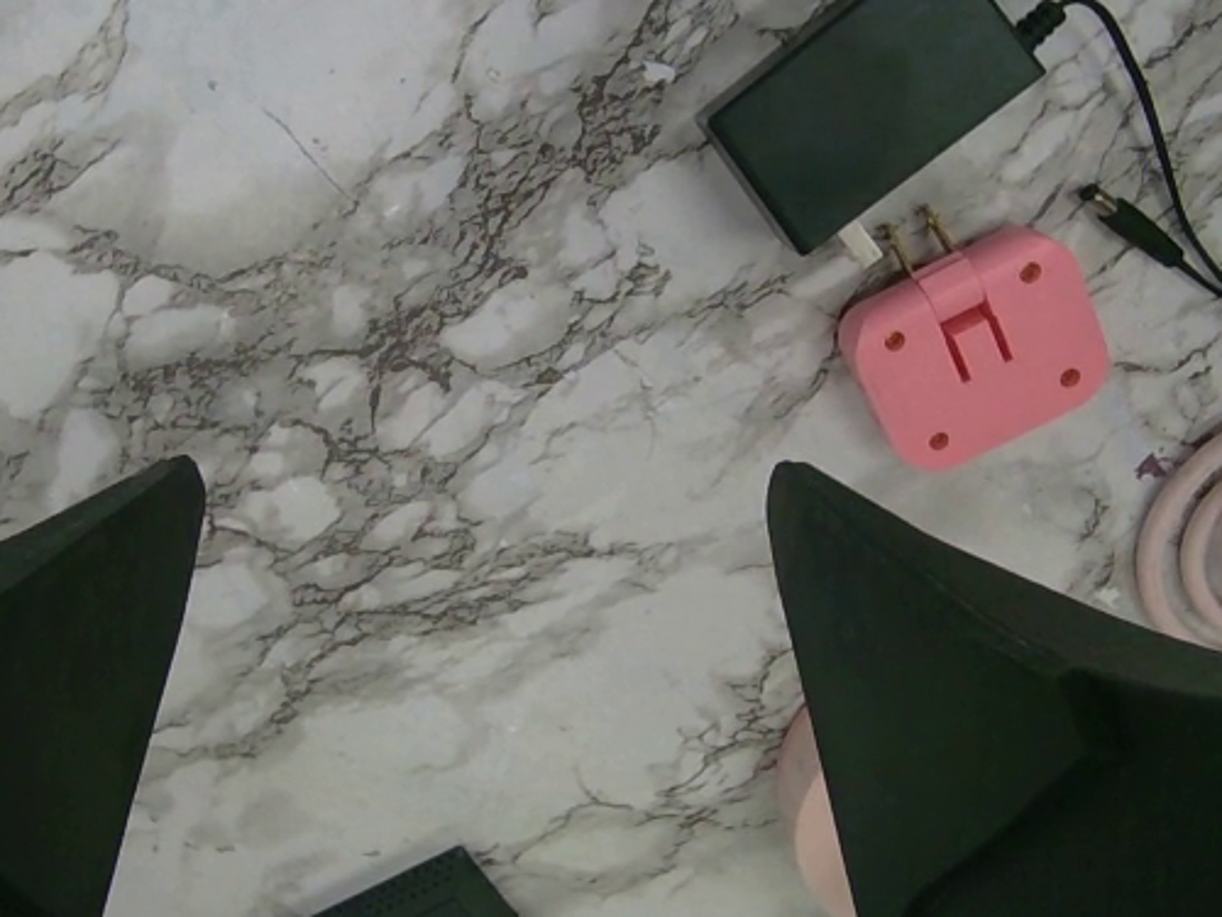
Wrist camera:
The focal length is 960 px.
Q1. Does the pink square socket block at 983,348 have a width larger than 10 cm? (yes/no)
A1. No

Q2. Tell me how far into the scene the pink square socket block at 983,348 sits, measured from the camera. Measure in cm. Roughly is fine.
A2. 27 cm

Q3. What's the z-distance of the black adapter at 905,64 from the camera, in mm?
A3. 234 mm

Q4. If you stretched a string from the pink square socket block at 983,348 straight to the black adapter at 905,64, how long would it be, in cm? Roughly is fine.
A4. 8 cm

